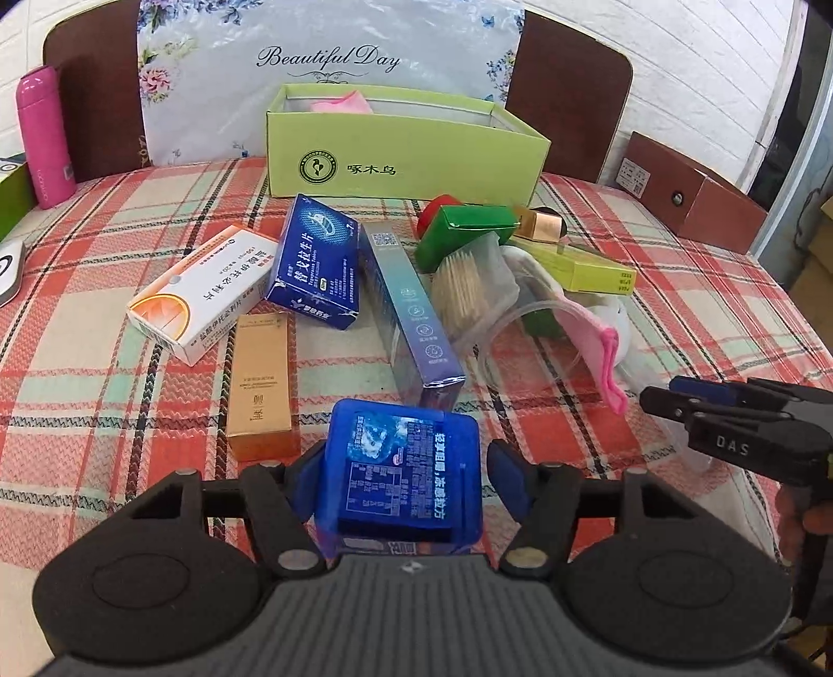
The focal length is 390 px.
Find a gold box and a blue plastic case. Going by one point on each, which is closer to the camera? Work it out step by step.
Gold box: at (260, 385), depth ~ 17.8 cm
Blue plastic case: at (403, 474), depth ~ 12.0 cm
Depths: 12.0 < 17.8
Closer: blue plastic case
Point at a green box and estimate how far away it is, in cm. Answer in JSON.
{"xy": [464, 229], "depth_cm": 24.6}
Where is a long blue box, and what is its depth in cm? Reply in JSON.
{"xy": [411, 312], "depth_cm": 20.5}
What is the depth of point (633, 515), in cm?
6.8
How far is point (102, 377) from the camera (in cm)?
18.3
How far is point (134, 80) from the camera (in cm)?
29.3
